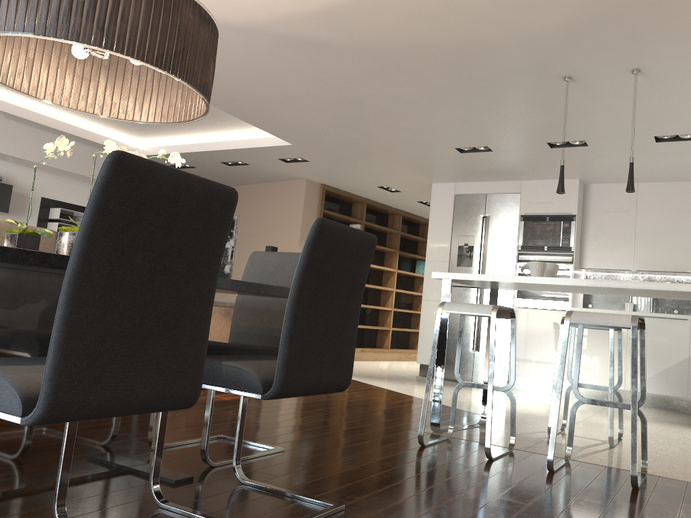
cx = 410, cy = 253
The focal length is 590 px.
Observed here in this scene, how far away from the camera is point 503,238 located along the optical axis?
7255mm

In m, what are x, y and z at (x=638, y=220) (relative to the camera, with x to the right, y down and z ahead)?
(2.60, -0.37, 6.80)

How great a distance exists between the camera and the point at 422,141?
607 cm

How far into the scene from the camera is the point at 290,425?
348 cm

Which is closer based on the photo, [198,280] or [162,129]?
[198,280]

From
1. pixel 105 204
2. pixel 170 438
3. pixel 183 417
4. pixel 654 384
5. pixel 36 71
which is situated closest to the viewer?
pixel 105 204

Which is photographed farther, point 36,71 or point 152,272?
point 36,71

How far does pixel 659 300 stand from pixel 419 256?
4437mm

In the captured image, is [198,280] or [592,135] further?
[592,135]

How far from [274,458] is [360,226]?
259 inches

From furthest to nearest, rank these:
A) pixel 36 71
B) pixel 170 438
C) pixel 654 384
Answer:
pixel 654 384, pixel 170 438, pixel 36 71

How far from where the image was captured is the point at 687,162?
19.5ft

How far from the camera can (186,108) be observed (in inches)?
92.3

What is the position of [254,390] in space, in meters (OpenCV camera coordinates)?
(-0.48, 0.42, 1.80)

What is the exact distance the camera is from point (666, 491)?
2744 millimetres

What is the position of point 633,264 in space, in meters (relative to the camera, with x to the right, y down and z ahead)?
(2.53, 0.13, 6.76)

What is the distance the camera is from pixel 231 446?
2844 millimetres

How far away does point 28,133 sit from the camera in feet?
22.3

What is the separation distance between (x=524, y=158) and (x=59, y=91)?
4809mm

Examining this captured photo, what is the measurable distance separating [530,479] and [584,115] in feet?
10.6

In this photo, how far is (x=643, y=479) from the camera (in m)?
2.89

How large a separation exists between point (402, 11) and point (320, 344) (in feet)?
7.87

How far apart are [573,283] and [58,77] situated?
8.74 feet
